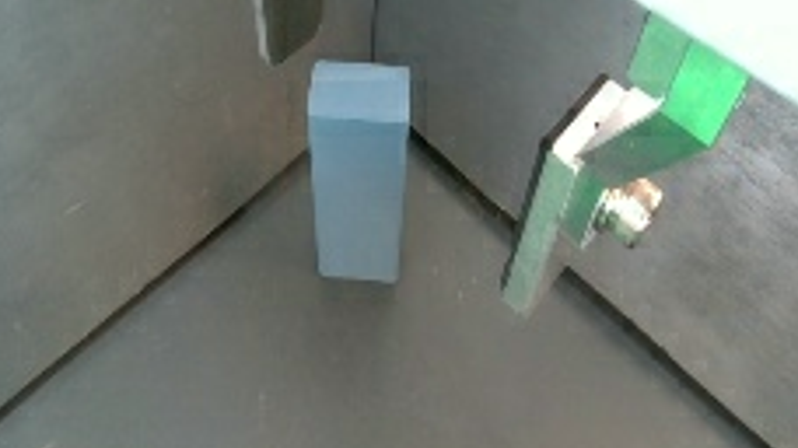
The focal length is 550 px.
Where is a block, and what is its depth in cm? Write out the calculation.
Position in the image: (358, 117)
Opposite edges: (313, 173), (404, 173)
Apparent size = 404 - 313 = 91 px
Real size ≈ 4.7 cm
Distance from the camera = focal length × real size / apparent size = 550 × 4.7 / 91 = 28.4 cm
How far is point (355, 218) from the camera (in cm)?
30.7
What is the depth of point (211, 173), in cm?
34.8
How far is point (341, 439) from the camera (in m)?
0.296
